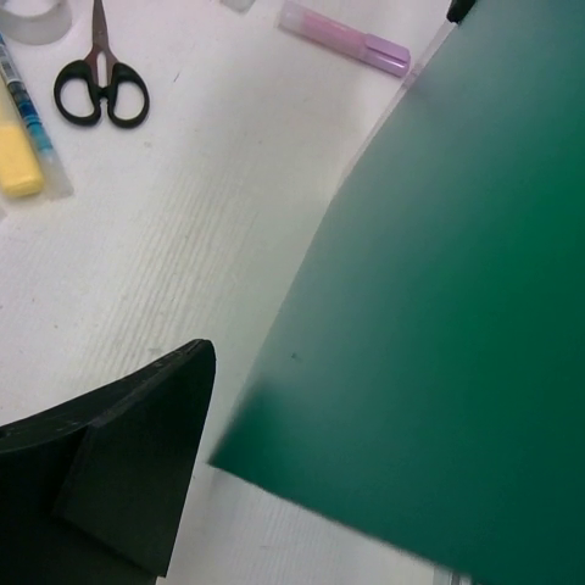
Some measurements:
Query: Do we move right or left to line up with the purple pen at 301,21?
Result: left
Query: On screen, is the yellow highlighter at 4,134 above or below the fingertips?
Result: Above.
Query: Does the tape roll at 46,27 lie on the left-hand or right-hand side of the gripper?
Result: left
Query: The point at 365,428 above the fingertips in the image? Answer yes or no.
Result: No.
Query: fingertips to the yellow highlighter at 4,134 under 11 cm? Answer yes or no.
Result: No.
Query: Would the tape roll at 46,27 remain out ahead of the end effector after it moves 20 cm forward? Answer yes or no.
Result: Yes.
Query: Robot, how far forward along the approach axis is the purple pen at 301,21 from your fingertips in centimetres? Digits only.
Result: 34.2
